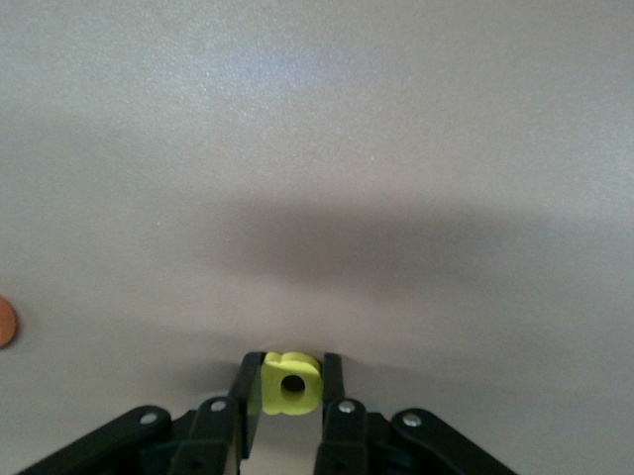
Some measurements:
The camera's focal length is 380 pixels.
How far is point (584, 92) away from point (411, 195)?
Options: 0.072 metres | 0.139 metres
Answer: 0.072 metres
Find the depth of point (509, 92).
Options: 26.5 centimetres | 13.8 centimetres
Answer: 13.8 centimetres
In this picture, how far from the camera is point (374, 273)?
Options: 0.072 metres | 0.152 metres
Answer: 0.152 metres
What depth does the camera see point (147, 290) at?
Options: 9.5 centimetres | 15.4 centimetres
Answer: 15.4 centimetres
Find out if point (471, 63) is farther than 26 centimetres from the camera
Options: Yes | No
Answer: No
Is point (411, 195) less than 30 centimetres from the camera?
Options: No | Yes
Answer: Yes
